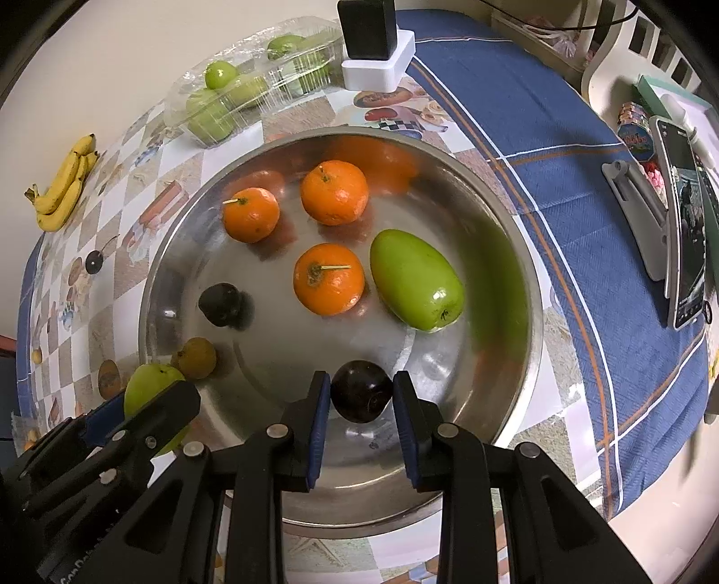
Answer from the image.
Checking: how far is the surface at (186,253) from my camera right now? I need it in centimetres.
Around 16.3 cm.

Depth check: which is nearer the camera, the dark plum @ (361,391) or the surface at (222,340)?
The dark plum @ (361,391).

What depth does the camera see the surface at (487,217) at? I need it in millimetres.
Around 127 mm.

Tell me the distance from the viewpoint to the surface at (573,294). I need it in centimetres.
Around 13.5 cm.

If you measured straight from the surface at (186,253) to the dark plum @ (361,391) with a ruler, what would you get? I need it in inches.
Around 5.9 in.

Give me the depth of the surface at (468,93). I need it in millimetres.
Around 179 mm.

